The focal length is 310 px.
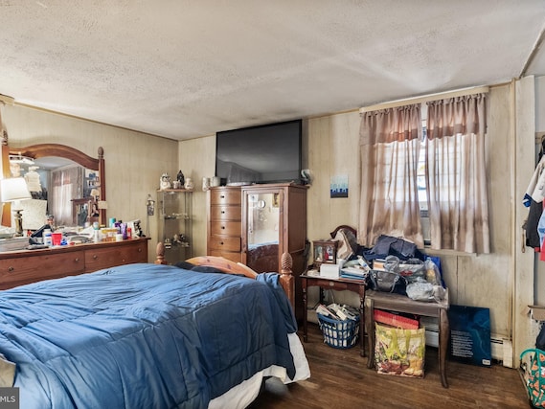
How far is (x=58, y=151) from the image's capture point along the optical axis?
325 centimetres

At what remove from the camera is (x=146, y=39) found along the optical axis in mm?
1841

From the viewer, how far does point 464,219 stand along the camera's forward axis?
2.77 metres

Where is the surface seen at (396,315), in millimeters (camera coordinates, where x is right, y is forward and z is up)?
(1013, 2576, -915)

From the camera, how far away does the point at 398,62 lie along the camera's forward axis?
223 cm

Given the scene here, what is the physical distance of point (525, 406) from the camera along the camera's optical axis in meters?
2.09

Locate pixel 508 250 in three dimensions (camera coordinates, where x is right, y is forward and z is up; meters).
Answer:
(2.02, 2.72, -0.39)

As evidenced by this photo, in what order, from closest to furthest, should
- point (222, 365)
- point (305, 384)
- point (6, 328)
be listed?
1. point (6, 328)
2. point (222, 365)
3. point (305, 384)

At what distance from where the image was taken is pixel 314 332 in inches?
129

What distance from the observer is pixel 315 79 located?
2.49 metres

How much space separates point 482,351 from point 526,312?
0.46 meters

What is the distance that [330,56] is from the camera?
2.10 m

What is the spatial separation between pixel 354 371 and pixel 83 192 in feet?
11.1

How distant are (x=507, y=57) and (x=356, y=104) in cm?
124

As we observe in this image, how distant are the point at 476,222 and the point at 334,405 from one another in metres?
1.91

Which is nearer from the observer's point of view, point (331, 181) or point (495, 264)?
point (495, 264)

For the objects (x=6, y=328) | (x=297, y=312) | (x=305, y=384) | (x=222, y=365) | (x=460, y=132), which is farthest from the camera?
(x=297, y=312)

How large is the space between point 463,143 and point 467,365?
6.18 feet

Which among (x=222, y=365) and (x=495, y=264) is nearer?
(x=222, y=365)

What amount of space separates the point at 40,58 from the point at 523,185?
3.71m

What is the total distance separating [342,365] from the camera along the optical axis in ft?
8.48

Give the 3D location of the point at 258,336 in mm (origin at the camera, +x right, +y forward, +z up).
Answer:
(-90, 1875, -808)

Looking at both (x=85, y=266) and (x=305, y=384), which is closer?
(x=305, y=384)
